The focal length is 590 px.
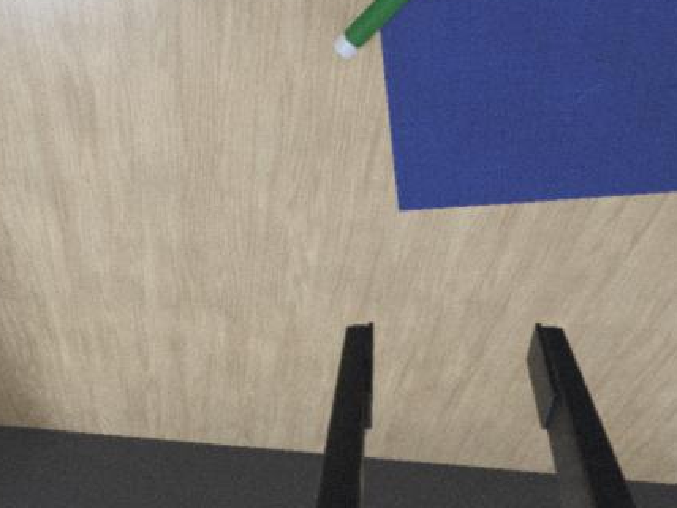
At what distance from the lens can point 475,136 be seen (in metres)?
0.429

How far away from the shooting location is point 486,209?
0.479 m

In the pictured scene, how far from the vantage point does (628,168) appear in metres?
0.439

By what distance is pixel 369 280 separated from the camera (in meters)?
0.549

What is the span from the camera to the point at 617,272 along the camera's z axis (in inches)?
20.56

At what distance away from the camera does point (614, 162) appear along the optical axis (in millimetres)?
436

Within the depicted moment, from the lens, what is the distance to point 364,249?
52.1 cm

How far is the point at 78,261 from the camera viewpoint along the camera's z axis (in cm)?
55.3

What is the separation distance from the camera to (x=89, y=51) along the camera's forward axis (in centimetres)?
40.5
